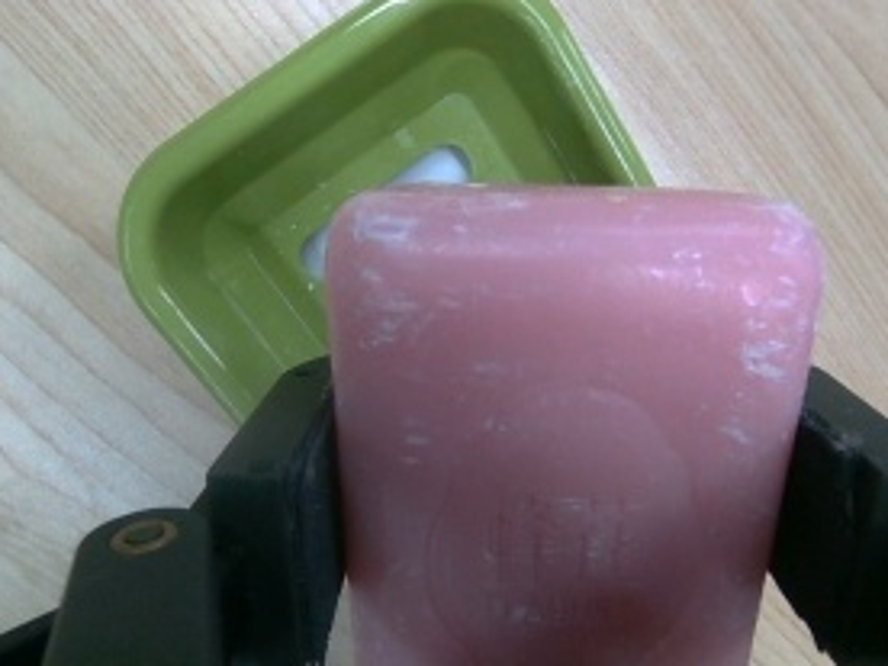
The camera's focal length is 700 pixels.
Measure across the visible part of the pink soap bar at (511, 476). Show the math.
Actual size ≈ 5.1 cm
Edges: (342, 476), (783, 476)
Size in the image = 783 - 342 = 441 px
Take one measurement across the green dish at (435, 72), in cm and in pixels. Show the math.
Actual size ≈ 8.8 cm
Edges: (143, 304), (577, 53)
Size in the image = √((577 - 143)² + (304 - 53)²) = 501 px
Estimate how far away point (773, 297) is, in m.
0.070
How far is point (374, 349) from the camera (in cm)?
7.3
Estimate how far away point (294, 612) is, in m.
0.072
